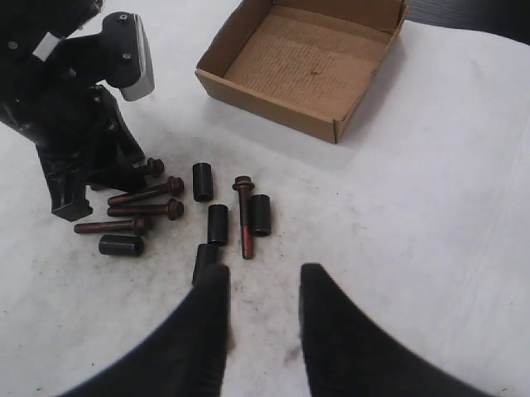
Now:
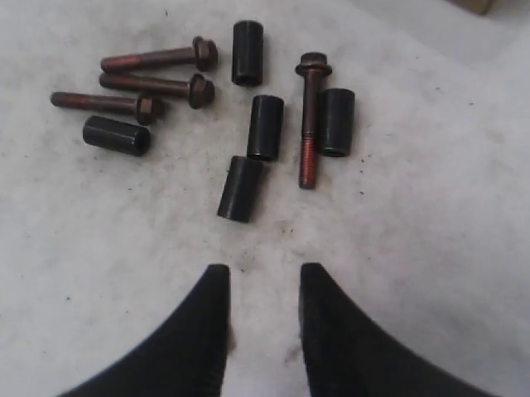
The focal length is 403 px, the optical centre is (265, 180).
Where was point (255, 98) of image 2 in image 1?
[209, 207]
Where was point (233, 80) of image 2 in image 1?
[194, 199]
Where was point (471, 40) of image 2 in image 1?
[330, 158]
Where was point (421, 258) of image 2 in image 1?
hidden
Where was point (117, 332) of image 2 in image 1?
hidden
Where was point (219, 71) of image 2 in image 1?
[185, 195]
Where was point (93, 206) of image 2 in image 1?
[106, 296]
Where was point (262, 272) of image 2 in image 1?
hidden
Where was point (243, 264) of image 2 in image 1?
hidden
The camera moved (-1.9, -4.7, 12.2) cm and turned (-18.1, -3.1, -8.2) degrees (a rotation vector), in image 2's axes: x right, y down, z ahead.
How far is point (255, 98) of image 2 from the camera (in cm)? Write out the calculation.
Same point in image 1: (209, 207)
Lens distortion: small
With the camera's turn undone = (209, 207) rotated by (18.1, 3.1, 8.2) degrees = (236, 71)
Parallax in y = 71 - 98 = -27 px
Pixels from centre = 71 - 180 = -109 px
Depth = (focal length * move down - pixels from centre * move ahead) / parallax = (403 * (-4.7) - (-109) * 12.2) / (-27) = (-1894.1 - (-1329.8)) / (-27) = -564.3 / (-27) = 20.9 cm
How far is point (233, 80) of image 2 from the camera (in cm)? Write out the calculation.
Same point in image 1: (194, 199)
Lens distortion: small
With the camera's turn undone = (194, 199) rotated by (18.1, 3.1, 8.2) degrees = (221, 60)
Parallax in y = 60 - 80 = -20 px
Pixels from centre = 60 - 180 = -120 px
Depth = (focal length * move down - pixels from centre * move ahead) / parallax = (403 * (-4.7) - (-120) * 12.2) / (-20) = (-1894.1 - (-1464)) / (-20) = -430.1 / (-20) = 21.5 cm
